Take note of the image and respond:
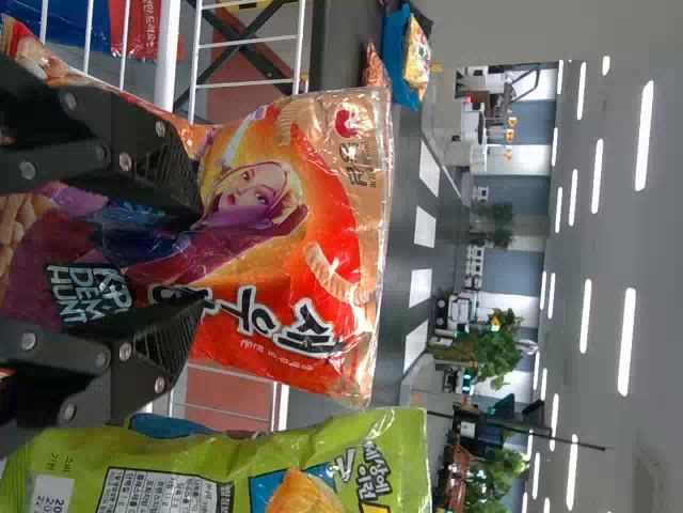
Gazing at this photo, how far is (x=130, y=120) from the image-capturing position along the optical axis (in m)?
0.124

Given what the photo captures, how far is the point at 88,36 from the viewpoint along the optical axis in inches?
10.08

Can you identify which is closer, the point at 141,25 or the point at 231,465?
the point at 231,465

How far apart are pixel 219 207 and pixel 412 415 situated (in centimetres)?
16.2

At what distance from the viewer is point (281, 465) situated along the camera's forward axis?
209 mm

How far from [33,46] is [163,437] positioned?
19.9 cm

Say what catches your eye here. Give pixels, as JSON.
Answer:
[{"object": "orange bag", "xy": [347, 358]}]

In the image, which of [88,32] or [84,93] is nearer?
[84,93]

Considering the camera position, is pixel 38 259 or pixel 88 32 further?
pixel 88 32

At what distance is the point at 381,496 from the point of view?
0.715 feet

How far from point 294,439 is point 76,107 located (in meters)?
0.182

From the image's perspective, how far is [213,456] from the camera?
207 millimetres

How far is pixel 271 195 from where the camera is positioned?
0.565 ft

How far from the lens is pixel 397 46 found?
131.8 centimetres

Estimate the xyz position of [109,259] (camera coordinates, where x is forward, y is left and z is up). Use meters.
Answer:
(0.169, 0.096, -0.002)

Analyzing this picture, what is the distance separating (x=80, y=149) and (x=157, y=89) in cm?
20.9

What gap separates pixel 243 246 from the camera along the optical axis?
164 millimetres

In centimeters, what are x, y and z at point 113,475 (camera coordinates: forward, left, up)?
(19.7, 11.0, -10.5)
